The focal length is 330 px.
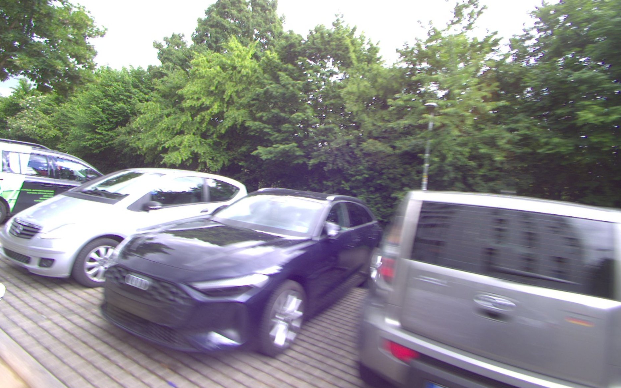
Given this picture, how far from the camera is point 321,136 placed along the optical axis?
12.4 metres

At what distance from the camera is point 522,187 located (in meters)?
8.31

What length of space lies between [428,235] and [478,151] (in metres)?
7.94

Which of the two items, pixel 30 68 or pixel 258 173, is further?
pixel 258 173

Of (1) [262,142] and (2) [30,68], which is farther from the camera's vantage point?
(1) [262,142]

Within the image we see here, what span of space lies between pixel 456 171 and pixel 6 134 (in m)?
30.7

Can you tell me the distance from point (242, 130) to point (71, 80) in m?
5.91

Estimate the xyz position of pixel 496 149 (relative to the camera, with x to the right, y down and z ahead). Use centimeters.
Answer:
(484, -111, 851)

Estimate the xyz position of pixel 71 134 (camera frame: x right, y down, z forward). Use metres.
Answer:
(-15.97, -3.83, 22.03)

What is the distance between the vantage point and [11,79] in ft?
31.6

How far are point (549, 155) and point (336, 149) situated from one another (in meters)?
5.89

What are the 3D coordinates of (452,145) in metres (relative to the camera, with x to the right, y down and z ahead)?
(3.71, -1.22, 8.59)

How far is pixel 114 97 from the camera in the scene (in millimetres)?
19211

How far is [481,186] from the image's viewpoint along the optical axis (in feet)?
27.9

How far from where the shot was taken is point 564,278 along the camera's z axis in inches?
82.0

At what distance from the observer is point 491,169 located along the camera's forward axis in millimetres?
8450

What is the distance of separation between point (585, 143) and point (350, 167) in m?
6.17

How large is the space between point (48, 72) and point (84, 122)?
10.7m

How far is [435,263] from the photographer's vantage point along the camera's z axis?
2394 millimetres

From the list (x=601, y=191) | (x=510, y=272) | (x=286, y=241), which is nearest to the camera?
(x=510, y=272)

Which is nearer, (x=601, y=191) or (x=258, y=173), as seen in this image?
(x=601, y=191)

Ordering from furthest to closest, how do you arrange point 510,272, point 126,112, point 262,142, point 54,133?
point 54,133 → point 126,112 → point 262,142 → point 510,272

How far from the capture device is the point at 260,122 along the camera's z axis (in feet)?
42.7
